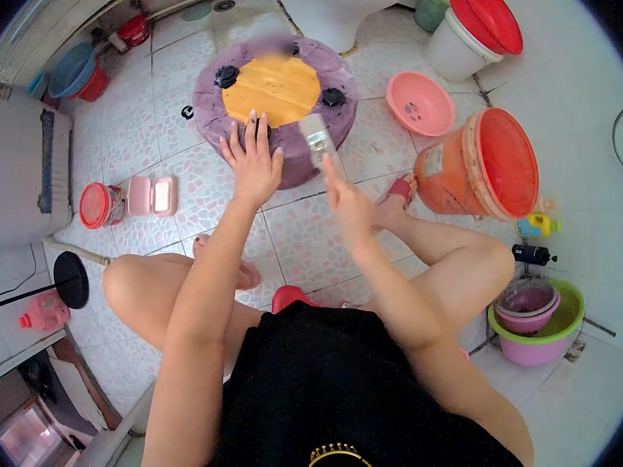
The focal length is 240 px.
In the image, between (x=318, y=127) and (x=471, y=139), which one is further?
(x=471, y=139)

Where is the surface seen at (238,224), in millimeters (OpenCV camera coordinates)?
(-108, -14, 347)

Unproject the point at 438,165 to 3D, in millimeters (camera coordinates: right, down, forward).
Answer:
(386, -206, 633)

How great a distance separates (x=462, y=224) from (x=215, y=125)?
875mm

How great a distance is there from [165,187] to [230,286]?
54.9 cm

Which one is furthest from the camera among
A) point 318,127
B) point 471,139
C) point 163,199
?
point 163,199

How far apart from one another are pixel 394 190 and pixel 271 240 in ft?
1.409

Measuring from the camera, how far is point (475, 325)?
82.7 centimetres

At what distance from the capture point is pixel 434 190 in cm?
69.0

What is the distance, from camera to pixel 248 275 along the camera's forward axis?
27.33 inches

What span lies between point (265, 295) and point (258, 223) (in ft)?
0.767

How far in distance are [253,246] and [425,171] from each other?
610 mm

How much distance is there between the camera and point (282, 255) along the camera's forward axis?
75.7 centimetres

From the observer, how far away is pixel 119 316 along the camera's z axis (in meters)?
0.246

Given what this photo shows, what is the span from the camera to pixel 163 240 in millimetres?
695

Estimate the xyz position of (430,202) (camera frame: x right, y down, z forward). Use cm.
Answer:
(41.6, -11.0, 76.3)

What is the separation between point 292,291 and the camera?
0.733m

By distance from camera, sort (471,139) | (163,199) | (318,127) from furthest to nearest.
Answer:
(163,199)
(471,139)
(318,127)

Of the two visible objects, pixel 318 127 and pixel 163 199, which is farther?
pixel 163 199

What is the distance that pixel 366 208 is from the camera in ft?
1.240

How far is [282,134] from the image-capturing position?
1.354 feet

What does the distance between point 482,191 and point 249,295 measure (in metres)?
0.737
